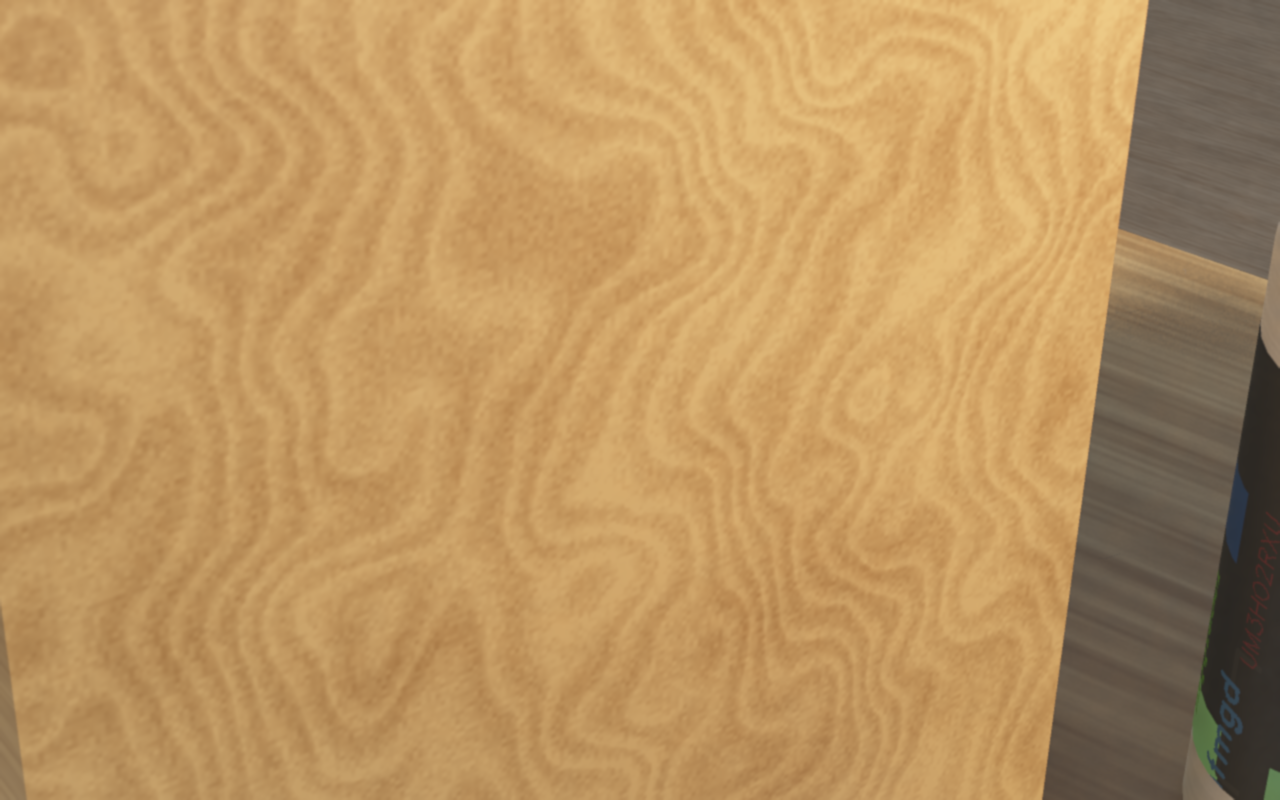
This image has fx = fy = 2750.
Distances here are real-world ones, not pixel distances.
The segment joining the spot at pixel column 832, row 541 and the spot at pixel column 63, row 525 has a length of 134 mm.
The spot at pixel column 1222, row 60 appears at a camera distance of 2689 mm.
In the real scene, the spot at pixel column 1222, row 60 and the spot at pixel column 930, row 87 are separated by 2379 mm, point to point.
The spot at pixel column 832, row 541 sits 422 mm from the camera.
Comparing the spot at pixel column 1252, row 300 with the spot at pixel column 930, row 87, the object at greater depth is the spot at pixel column 1252, row 300.
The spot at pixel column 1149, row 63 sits 2680 mm from the camera.
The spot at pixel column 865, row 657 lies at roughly 441 mm from the camera.
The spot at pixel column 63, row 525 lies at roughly 333 mm from the camera.
